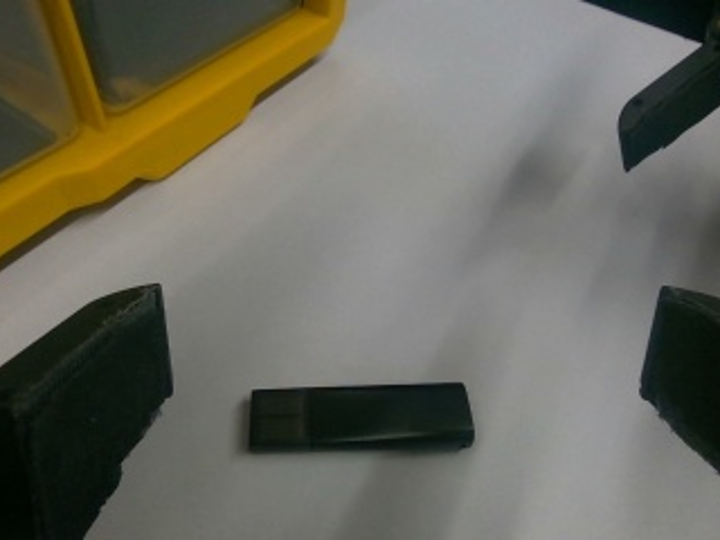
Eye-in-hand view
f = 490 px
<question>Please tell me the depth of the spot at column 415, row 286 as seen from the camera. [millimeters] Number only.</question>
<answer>175</answer>
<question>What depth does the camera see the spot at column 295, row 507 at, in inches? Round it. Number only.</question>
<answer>5</answer>
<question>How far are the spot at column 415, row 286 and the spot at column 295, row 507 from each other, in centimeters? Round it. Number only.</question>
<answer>8</answer>
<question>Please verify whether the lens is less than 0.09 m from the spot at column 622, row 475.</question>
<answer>no</answer>
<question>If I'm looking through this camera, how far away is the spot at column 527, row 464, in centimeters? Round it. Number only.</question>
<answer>14</answer>
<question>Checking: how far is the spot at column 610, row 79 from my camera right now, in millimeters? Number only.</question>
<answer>286</answer>
